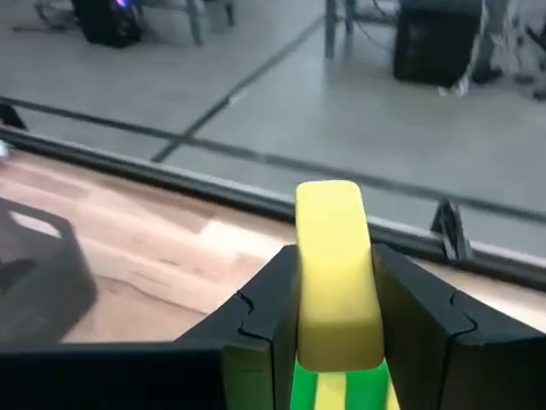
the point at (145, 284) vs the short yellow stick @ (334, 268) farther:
The point at (145, 284)
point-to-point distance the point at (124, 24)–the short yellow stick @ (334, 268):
3.6 meters
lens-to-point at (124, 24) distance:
3.1 meters
